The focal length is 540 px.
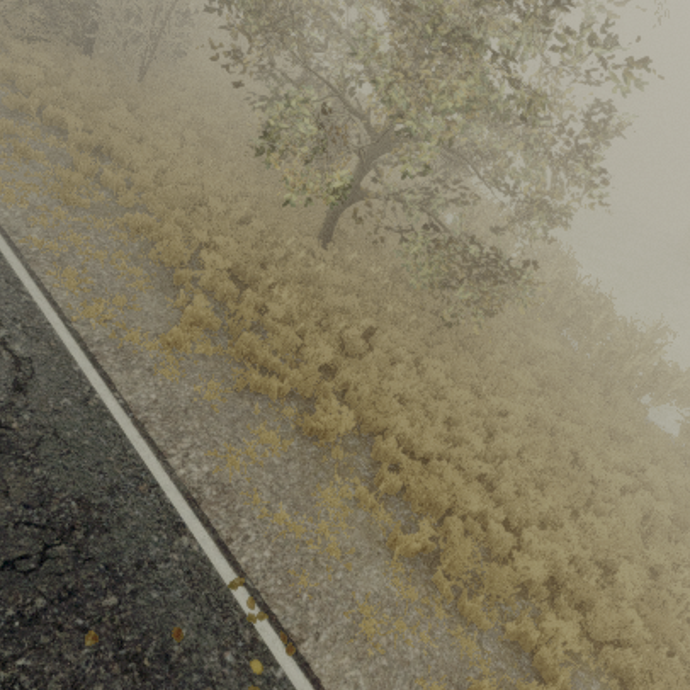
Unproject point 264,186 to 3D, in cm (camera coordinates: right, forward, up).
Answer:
(-238, 1632, 485)

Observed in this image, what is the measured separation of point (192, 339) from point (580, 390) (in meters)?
10.0

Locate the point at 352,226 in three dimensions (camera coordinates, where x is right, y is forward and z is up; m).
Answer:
(0.28, 16.25, 3.63)

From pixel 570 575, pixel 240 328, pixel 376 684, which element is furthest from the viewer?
pixel 240 328

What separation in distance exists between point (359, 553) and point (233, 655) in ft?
7.41

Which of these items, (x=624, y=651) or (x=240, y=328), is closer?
(x=624, y=651)

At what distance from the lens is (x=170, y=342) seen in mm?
9696

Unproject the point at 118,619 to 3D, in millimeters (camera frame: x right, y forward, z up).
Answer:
(-2289, 6274, -2781)

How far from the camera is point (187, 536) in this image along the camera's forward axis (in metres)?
7.27

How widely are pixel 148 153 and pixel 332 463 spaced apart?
9.95 metres

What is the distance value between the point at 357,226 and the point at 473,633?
12019 mm

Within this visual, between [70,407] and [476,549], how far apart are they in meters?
6.10

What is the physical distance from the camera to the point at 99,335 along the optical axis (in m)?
9.41

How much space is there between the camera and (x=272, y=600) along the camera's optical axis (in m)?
7.19

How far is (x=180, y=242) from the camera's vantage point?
39.1ft

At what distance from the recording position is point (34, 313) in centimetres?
905

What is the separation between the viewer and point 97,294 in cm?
1016

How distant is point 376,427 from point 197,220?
6592 millimetres

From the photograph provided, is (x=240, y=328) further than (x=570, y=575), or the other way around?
(x=240, y=328)

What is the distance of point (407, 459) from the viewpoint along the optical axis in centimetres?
983

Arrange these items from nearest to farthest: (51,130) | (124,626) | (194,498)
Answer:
1. (124,626)
2. (194,498)
3. (51,130)

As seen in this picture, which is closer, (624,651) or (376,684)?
(376,684)

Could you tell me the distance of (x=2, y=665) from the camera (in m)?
5.65
